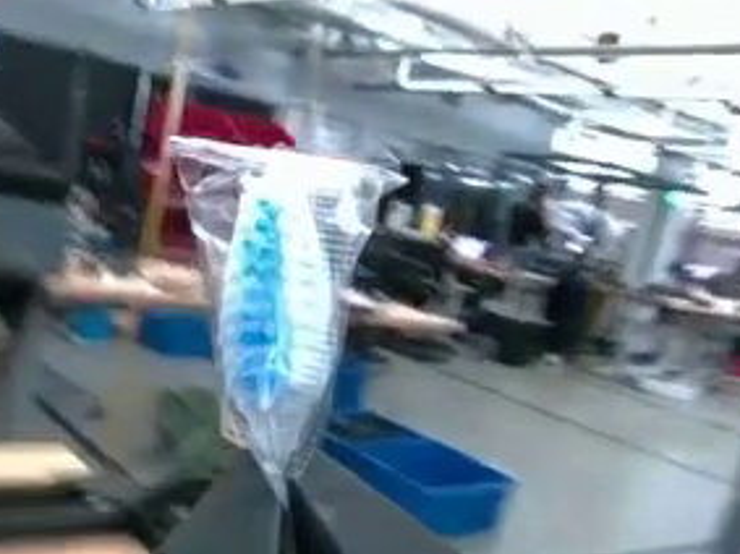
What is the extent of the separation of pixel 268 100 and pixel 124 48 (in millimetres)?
970

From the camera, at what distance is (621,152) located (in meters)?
6.122

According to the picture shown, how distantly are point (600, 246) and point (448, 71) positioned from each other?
1570 mm

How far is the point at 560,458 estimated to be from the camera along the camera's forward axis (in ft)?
14.298

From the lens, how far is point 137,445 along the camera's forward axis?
3011 millimetres

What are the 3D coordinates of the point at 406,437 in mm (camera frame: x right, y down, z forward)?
(132, 659, 3509)

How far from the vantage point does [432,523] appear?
10.113 feet

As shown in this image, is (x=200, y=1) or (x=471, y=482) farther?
(x=200, y=1)

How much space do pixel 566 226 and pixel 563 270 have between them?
30.0cm

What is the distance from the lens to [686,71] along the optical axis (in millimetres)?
5877

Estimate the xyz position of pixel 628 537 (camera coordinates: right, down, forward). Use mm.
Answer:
(984, 1024, 3498)

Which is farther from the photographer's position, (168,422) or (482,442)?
(482,442)

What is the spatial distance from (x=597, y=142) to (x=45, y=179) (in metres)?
4.636

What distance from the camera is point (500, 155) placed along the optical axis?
19.718 feet

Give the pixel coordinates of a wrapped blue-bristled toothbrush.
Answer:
[270,309]

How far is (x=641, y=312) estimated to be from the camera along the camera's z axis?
616.0 cm

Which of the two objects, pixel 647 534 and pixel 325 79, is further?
pixel 325 79

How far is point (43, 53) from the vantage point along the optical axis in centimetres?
443.6
